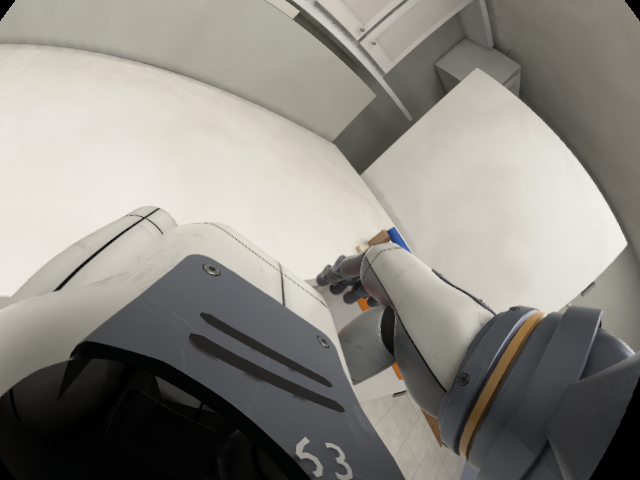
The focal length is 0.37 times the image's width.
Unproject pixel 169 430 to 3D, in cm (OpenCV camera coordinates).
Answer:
(-2.8, 3.6, 2.7)

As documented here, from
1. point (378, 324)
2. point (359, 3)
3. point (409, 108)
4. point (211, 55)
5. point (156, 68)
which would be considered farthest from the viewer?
point (409, 108)

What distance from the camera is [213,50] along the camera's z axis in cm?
64.1

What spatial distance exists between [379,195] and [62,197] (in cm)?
136.2

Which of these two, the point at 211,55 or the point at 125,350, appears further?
the point at 211,55

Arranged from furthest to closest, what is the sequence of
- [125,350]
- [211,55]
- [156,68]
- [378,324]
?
[211,55], [156,68], [378,324], [125,350]

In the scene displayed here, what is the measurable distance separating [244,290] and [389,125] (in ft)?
8.09

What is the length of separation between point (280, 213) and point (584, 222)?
133.8 cm

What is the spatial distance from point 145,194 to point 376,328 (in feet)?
1.32

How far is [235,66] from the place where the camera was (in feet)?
2.46

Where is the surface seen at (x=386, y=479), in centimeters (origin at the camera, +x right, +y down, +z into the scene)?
(0.7, 2.4, 1.4)

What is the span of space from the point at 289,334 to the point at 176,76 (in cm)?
103.5

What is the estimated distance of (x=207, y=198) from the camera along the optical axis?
0.41 m

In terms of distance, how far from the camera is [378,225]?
3.291 feet

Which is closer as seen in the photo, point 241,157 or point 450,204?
point 241,157

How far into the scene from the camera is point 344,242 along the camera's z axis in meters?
0.68

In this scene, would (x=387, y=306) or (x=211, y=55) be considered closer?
(x=387, y=306)

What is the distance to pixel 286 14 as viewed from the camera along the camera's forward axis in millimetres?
623

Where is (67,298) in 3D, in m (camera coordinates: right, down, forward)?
(-0.027, 0.006, 0.014)

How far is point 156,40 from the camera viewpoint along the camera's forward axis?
1.566 feet

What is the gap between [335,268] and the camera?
0.18 m

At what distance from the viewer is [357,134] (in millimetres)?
2036

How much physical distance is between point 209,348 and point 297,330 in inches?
0.84
